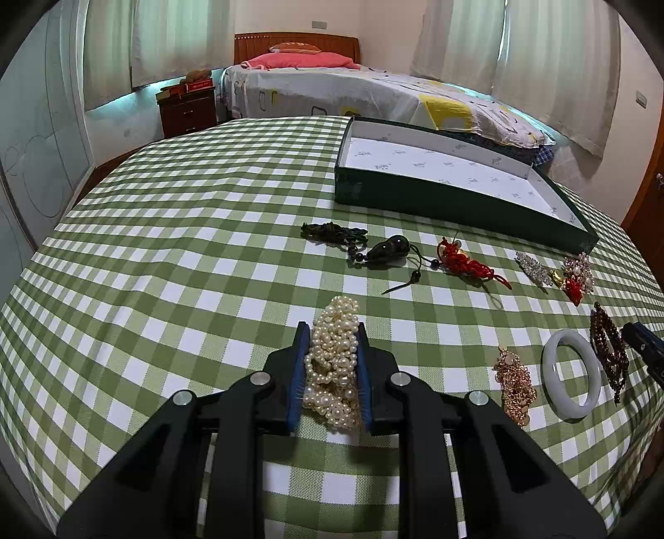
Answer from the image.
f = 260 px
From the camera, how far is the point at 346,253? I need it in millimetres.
Approximately 173 mm.
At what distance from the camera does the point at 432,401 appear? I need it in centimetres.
About 6.2 cm from the camera.
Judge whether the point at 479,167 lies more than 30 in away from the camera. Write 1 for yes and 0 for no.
0
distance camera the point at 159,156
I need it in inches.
Looks like 12.2 in.
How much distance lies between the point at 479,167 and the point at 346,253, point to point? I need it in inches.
12.0 in or so.
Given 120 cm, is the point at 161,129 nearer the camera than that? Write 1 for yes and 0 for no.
0
